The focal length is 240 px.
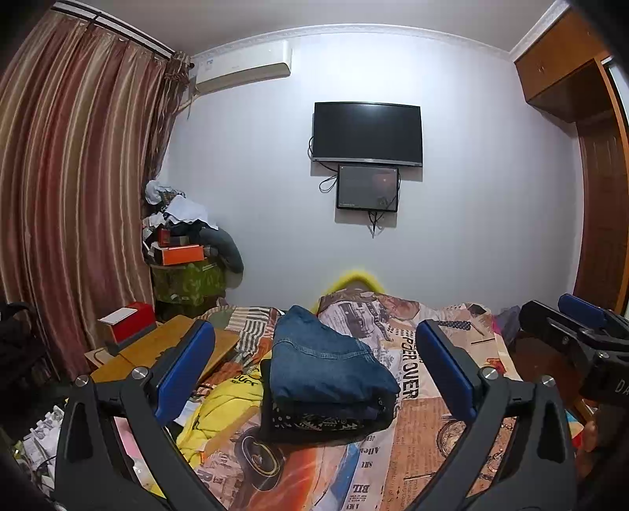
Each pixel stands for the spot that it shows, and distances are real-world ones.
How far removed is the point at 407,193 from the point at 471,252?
0.617 metres

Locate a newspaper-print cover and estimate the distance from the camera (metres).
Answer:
(425,425), 0.356 metres

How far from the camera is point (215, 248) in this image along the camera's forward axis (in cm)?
150.4

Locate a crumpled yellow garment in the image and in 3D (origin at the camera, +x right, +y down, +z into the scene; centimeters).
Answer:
(224, 409), at (-18.5, 31.6, 39.3)

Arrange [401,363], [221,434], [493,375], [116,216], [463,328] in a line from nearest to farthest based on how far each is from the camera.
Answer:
[493,375] → [221,434] → [401,363] → [463,328] → [116,216]

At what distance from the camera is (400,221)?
4.885 ft

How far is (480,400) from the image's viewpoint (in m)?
0.061

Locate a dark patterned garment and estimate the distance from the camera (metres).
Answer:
(319, 423), 0.354 metres

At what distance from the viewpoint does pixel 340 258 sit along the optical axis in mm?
1597

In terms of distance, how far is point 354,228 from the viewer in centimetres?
155.0

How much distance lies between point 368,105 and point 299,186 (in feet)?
2.362

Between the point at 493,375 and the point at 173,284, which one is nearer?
the point at 493,375

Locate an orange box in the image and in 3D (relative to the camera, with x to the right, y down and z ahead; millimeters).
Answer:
(183, 254), at (-785, -1, 1283)

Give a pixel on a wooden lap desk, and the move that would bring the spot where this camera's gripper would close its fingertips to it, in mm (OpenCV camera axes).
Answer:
[147,344], offset (-569, 272, 500)

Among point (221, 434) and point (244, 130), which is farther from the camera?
point (244, 130)

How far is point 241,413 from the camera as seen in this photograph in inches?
15.49

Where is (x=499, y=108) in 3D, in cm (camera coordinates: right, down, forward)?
(140.5, -111.2, 118.3)

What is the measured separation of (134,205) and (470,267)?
7.817 feet

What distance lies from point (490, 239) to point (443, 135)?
2.615 feet

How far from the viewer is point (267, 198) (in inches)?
63.48

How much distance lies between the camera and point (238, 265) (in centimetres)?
166.8

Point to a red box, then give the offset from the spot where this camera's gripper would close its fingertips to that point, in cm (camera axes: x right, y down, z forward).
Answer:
(128, 322), offset (-76.8, 24.7, 61.1)

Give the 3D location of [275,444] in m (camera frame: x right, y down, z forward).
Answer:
(-0.079, 0.374, 0.361)
